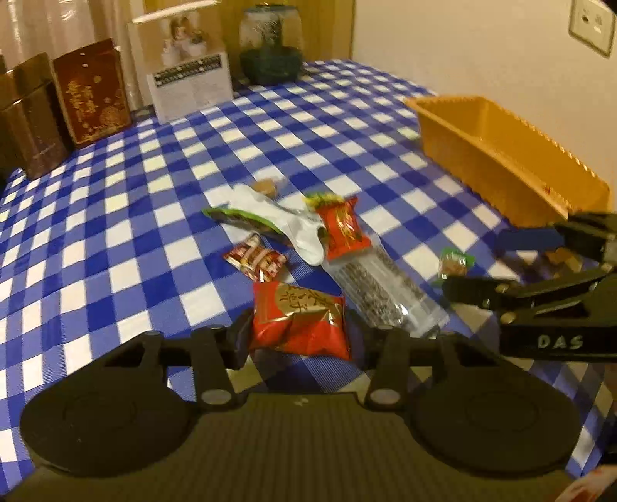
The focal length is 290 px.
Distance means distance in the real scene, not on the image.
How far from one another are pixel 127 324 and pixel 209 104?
0.377 meters

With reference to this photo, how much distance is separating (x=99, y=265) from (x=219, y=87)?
0.340 meters

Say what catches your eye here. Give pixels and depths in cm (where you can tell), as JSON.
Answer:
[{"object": "small dark red wrapper", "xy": [256, 261], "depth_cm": 20.7}, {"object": "brown sweet", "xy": [266, 187]}, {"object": "dark speckled filling", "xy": [379, 293], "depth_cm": 17.7}, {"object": "red candy packet", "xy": [345, 232], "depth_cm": 19.6}, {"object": "large red-and-gold snack packet", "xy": [299, 322], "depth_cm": 13.3}]

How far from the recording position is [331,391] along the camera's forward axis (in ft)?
0.501

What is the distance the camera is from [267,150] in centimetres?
32.4

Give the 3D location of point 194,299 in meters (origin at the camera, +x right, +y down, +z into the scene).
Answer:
(-0.075, 0.040, 0.193)

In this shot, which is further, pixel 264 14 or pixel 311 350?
pixel 264 14

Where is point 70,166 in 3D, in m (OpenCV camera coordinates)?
(-0.352, -0.118, 0.325)

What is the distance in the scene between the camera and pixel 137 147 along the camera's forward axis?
34.6 cm

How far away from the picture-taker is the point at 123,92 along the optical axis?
1.148 feet

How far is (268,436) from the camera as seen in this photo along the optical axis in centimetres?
4.8

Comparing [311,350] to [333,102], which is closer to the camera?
[311,350]

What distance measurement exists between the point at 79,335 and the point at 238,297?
0.133 m

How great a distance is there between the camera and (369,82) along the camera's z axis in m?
0.513

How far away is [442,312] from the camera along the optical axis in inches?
6.36

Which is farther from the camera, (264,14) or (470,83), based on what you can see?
(470,83)

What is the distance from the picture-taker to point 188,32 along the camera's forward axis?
1.036ft

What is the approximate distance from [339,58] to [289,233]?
2.133ft
